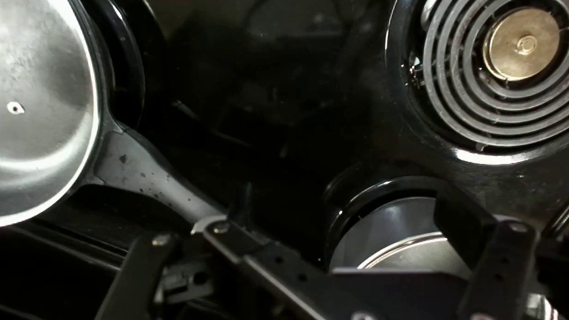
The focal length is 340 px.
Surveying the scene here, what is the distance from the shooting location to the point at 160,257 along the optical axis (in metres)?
0.10

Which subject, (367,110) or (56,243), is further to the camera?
(56,243)

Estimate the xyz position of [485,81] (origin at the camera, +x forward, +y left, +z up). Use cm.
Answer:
(31.9, -18.7, 7.3)

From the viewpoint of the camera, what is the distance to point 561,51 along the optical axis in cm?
31.0

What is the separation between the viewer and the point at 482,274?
3.42 inches

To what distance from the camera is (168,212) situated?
1.263 ft

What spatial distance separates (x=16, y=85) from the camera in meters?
0.32

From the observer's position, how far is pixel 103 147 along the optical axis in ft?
0.94

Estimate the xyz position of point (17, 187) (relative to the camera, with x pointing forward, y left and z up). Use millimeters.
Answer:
(328, 258, -27)

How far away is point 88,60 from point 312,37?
19.1 centimetres

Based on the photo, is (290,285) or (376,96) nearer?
(290,285)

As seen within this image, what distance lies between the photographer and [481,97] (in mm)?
323

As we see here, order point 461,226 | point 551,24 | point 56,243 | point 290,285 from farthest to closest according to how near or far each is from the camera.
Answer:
point 56,243 → point 551,24 → point 461,226 → point 290,285

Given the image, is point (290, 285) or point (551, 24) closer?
point (290, 285)

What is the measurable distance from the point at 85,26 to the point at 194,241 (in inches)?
8.78

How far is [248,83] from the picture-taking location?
0.34 metres

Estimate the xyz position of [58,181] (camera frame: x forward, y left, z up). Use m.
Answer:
(0.313, 0.208, -0.020)

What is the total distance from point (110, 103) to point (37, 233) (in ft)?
0.72

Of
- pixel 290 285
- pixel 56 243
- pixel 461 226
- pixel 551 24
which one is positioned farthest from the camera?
pixel 56 243

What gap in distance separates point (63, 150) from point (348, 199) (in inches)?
11.60

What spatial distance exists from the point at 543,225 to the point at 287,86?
32.2 centimetres

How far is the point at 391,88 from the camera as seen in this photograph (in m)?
0.33

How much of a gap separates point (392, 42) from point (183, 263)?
287 millimetres
